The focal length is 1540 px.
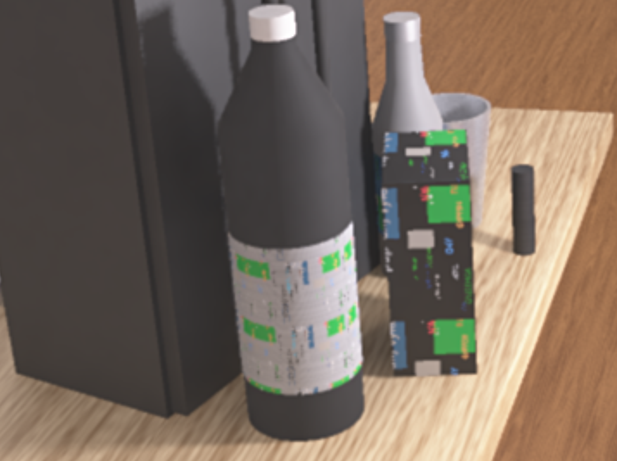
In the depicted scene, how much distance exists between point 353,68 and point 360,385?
11.10 inches

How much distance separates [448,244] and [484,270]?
21.3 centimetres

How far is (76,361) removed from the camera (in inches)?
47.01

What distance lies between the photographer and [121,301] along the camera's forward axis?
3.732 ft

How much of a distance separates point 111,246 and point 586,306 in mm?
1544

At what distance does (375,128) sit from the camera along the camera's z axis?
1289 millimetres

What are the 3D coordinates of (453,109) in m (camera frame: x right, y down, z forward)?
(0.135, -0.113, 1.429)

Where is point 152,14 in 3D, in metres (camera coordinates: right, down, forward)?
(-0.105, -0.146, 1.039)

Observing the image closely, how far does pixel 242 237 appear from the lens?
1064 millimetres

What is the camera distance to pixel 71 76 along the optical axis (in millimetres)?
1074

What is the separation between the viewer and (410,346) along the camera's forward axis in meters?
1.176

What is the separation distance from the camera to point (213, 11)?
1.094 meters

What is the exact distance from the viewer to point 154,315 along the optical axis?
112.5 centimetres

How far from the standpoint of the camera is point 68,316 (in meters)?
1.179

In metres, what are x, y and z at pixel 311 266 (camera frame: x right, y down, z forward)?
(0.002, 0.025, 1.061)
